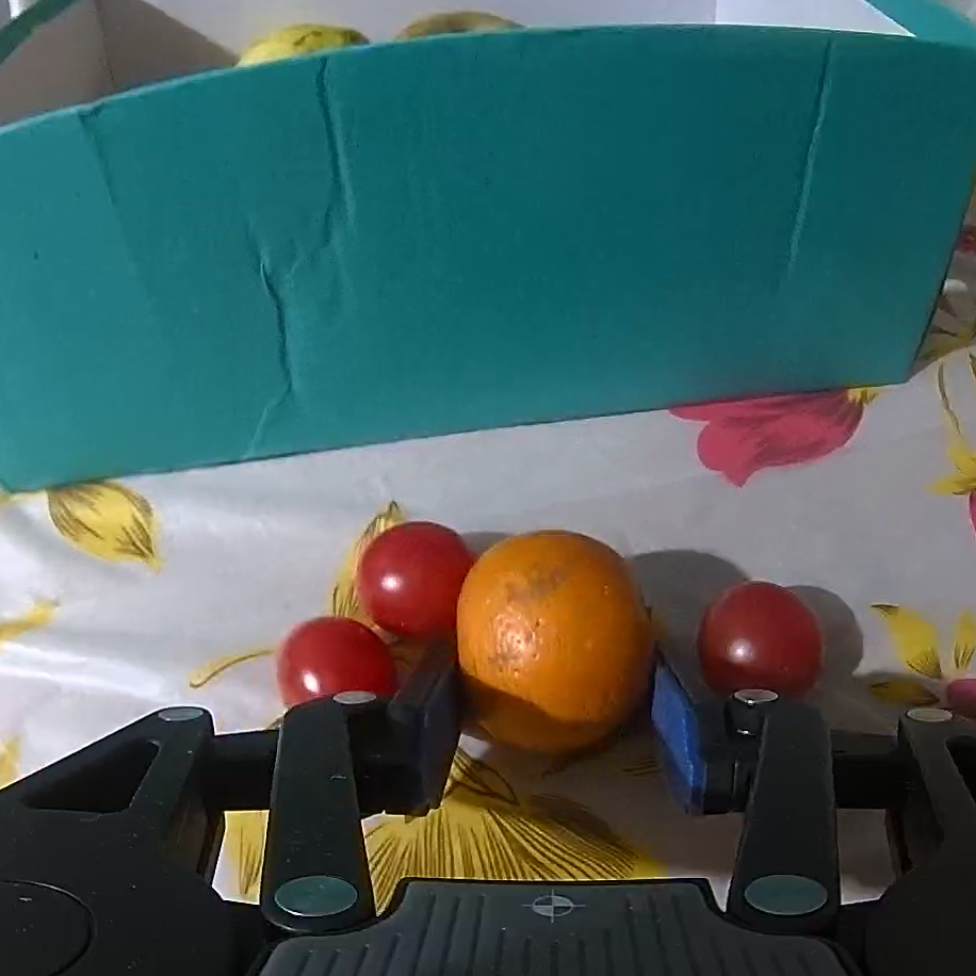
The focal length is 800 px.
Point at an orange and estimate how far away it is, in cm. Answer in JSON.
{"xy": [553, 638], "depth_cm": 12.4}
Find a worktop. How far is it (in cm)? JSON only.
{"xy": [815, 503], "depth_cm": 19.8}
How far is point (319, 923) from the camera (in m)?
0.058
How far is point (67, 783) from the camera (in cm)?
7.4
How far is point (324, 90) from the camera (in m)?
0.133
